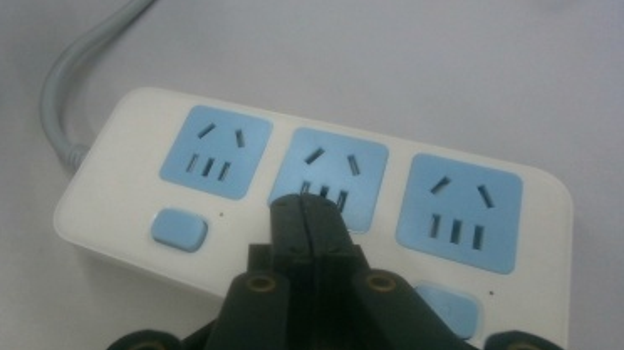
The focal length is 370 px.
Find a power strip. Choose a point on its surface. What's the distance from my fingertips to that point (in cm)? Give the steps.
Where the fingertips would meet: at (296, 227), depth ≈ 11.2 cm
Power strip: at (457, 216), depth ≈ 11.1 cm
Ahead = object depth - fingertip depth = 11.1 - 11.2 = -0.1 cm
Right of the fingertips ≈ 4.9 cm
Down from the fingertips ≈ -0.3 cm
Total distance = √(ahead² + right² + down²) = √((-0.1)² + 4.9² + (-0.3)²) = 4.9 cm
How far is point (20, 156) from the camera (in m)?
0.179
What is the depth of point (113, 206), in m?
0.128
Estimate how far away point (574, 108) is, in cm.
15.3
